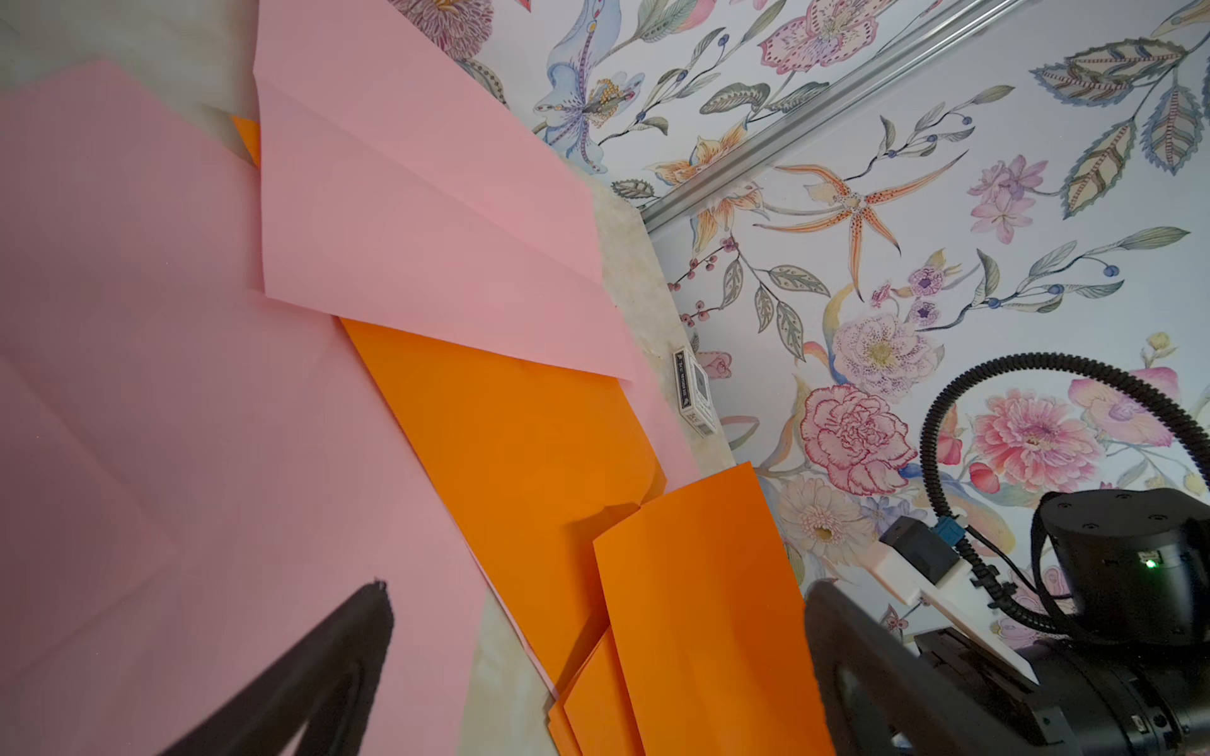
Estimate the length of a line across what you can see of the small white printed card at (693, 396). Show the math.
True size ~ 10.6 cm
Opposite edges: (682, 347), (703, 435)
Size in the image = sqrt((703 - 682)**2 + (435 - 347)**2) = 90 px
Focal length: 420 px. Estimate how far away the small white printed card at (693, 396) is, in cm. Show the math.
Distance = focal length * true size / size in the image = 420 * 10.6 / 90 = 49.5 cm
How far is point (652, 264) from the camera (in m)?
0.62
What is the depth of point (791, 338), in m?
0.65
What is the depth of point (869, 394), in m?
0.60
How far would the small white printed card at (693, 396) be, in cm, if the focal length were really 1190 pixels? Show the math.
Distance = focal length * true size / size in the image = 1190 * 10.6 / 90 = 140.2 cm
